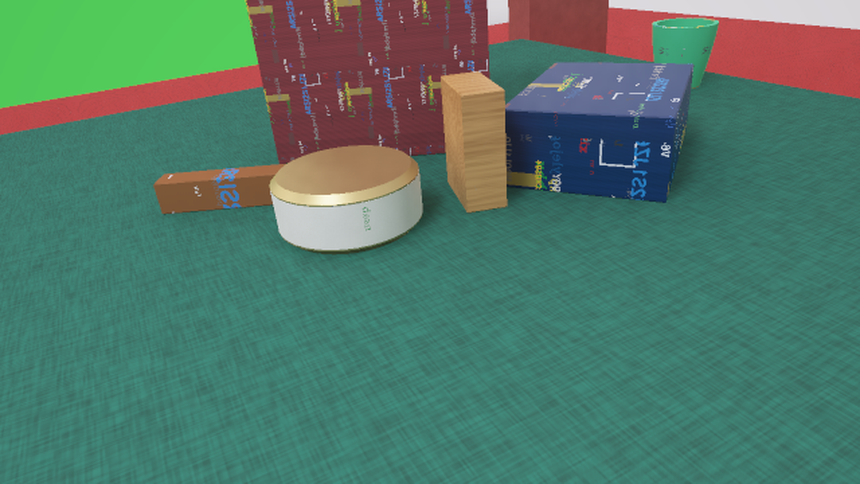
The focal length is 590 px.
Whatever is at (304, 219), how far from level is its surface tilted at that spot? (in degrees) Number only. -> 90
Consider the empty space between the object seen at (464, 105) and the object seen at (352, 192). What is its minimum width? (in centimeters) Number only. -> 2.5
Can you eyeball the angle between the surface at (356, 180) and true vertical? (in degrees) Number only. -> 90
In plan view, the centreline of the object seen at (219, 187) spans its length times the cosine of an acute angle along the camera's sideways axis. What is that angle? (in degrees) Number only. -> 2
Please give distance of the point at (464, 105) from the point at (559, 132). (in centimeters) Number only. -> 6.5
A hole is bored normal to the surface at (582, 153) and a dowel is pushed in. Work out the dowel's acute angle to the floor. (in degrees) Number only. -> 0
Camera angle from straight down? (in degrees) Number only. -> 62
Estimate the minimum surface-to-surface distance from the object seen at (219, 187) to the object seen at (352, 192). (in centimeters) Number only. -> 1.4
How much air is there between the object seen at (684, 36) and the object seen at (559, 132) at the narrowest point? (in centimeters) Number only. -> 11.7
